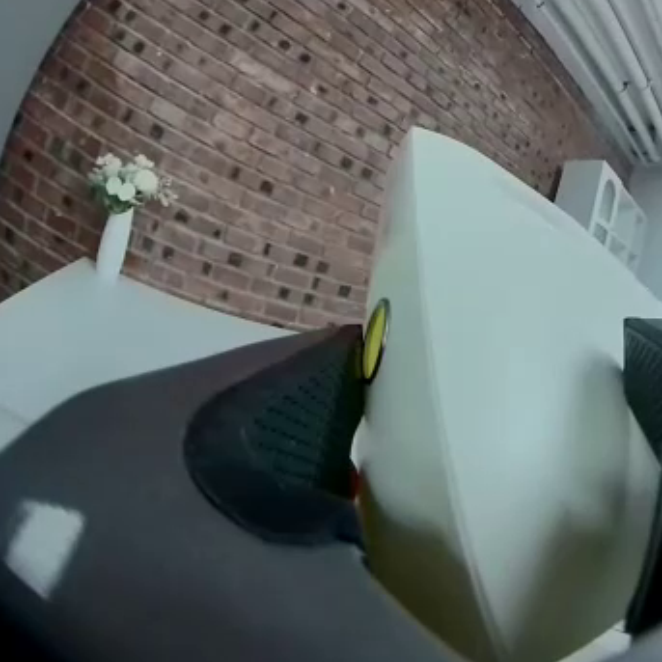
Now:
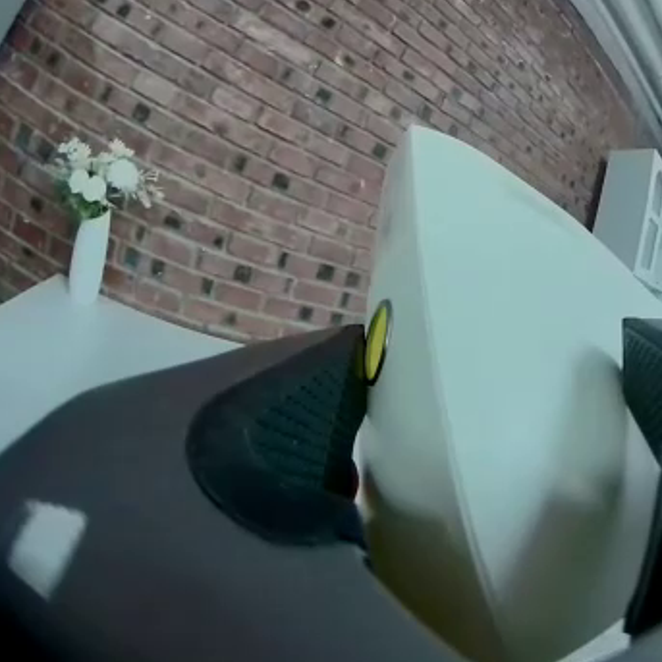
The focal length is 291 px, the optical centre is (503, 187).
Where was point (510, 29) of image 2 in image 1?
[467, 54]
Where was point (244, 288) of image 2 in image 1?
[236, 271]
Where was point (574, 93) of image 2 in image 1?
[530, 109]
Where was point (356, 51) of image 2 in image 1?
[328, 81]
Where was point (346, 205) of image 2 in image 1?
[318, 207]
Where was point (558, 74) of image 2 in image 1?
[515, 92]
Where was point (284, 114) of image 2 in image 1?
[270, 134]
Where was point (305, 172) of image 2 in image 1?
[286, 180]
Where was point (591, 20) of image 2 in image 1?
[551, 40]
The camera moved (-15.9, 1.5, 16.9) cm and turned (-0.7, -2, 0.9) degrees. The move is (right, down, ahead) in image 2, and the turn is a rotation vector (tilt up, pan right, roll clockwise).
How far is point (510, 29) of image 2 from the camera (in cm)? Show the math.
In image 1: (467, 54)
Lens distortion: too large to triangulate
Estimated depth ≈ 109.5 cm
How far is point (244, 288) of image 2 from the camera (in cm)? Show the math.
In image 1: (236, 271)
Lens distortion: too large to triangulate
Estimated depth ≈ 52.4 cm
